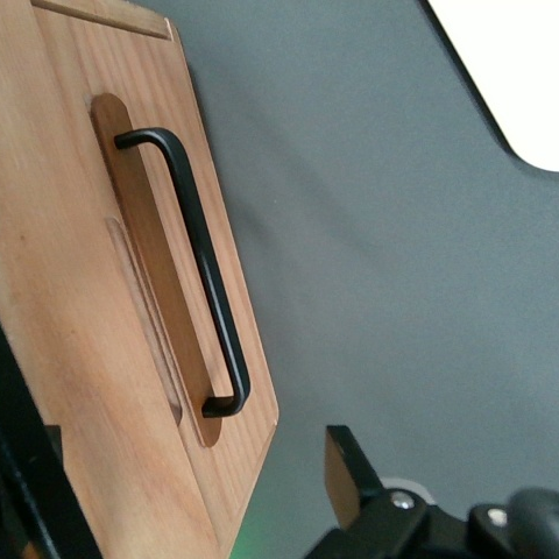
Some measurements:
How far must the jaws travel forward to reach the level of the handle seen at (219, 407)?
10.8 cm
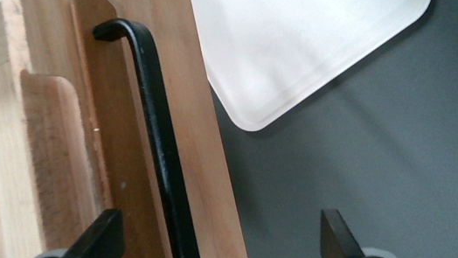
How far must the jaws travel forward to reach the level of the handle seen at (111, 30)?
2.4 cm
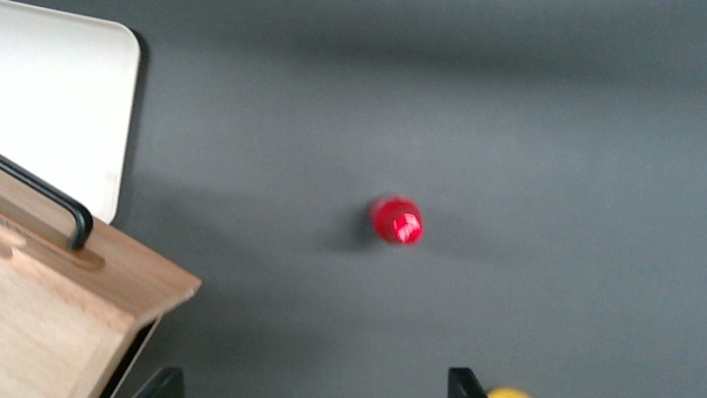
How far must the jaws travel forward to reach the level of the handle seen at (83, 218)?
18.0 cm
